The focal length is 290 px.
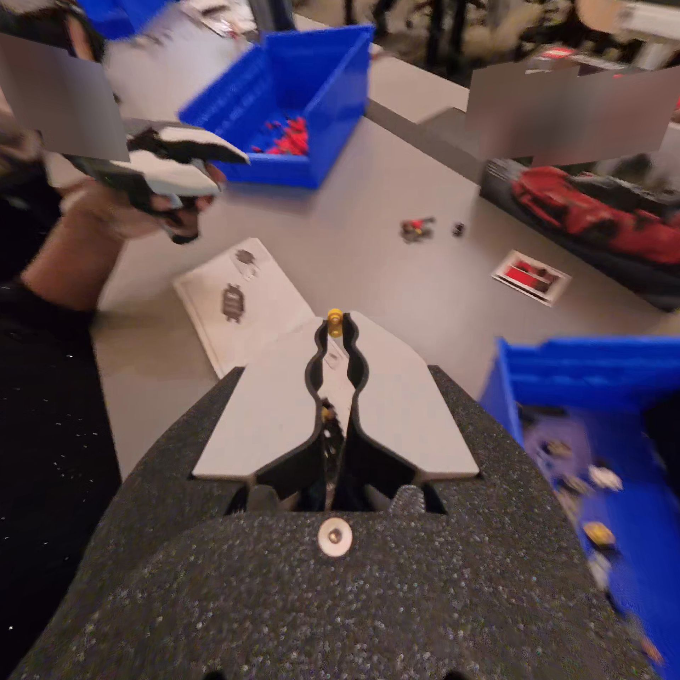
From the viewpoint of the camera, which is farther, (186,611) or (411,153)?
(411,153)

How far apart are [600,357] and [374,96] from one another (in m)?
0.641

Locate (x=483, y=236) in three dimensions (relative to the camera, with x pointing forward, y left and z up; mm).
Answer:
(371, -187, 135)

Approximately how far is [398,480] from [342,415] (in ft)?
0.715

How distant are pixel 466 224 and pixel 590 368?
0.250 metres

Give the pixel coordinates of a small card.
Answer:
(530, 281)

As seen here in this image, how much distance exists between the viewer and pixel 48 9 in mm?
199

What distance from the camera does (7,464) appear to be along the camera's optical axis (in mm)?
234

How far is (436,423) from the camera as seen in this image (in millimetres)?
75

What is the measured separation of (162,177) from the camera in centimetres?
22.7

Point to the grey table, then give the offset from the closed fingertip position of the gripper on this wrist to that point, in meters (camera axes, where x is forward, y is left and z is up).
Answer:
[386,257], offset (0.229, -0.062, 0.098)

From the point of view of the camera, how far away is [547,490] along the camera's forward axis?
60 mm

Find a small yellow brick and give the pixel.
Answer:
(334,323)

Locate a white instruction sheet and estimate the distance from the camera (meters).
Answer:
(235, 290), 0.373 meters

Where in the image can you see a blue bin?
(588, 423)

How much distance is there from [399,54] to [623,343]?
3.125 metres

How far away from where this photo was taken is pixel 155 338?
35.3cm

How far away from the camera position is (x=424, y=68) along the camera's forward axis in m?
2.091

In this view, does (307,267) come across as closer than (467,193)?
Yes

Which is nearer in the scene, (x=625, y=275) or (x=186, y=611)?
(x=186, y=611)

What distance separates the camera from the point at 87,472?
27.8cm

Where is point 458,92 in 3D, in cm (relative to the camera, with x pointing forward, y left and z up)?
(54.7, -22.6, 47.3)
